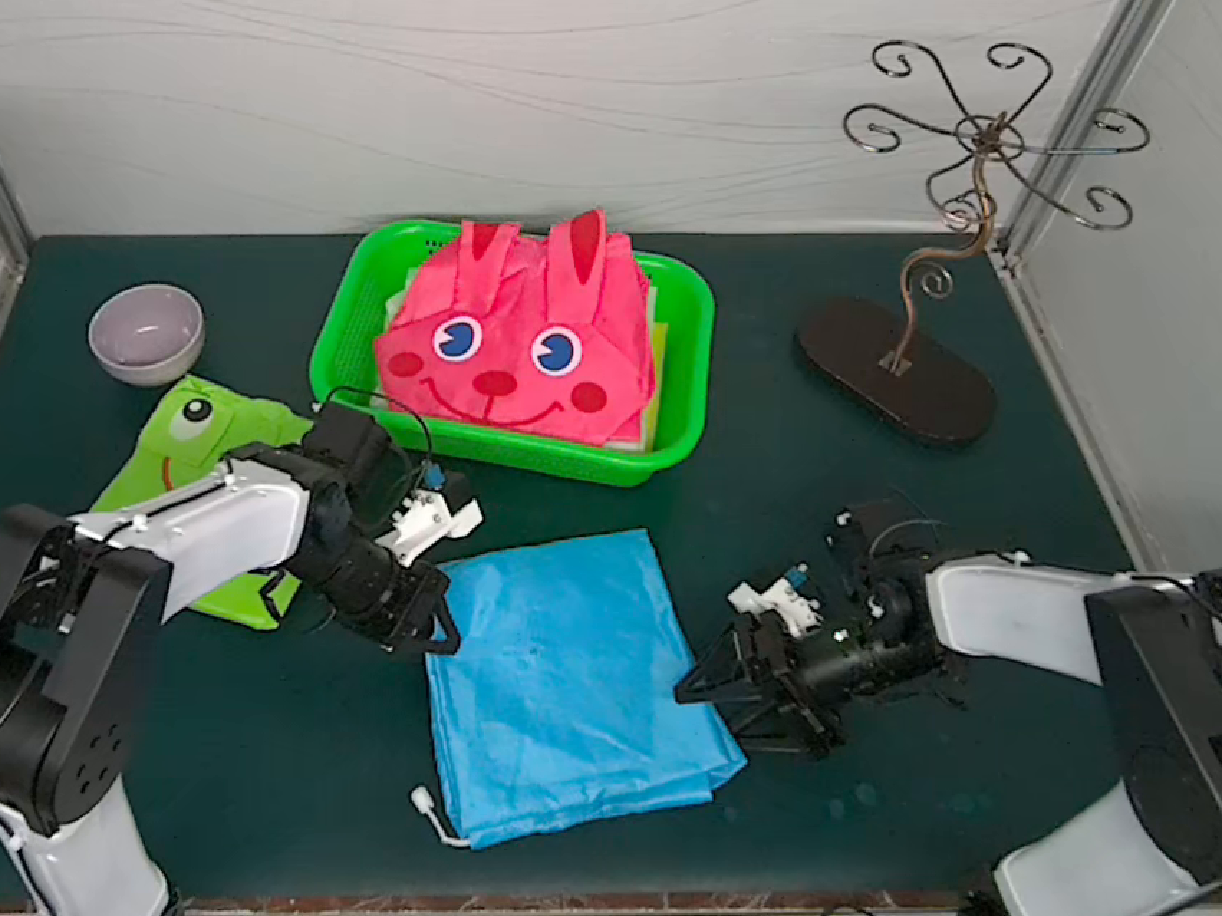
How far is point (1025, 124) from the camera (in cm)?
89.4
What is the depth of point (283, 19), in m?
1.058
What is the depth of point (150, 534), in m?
0.544
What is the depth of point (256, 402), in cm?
107.8
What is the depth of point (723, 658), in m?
0.838
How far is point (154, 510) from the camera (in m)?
0.578
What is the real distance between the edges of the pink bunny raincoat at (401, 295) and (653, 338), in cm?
25.9
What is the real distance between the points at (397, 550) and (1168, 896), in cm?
52.6
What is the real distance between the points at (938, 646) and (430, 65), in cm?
73.2
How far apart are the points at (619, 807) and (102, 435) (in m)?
0.604
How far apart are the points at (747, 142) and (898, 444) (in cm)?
37.1
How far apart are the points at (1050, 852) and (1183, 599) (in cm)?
19.0
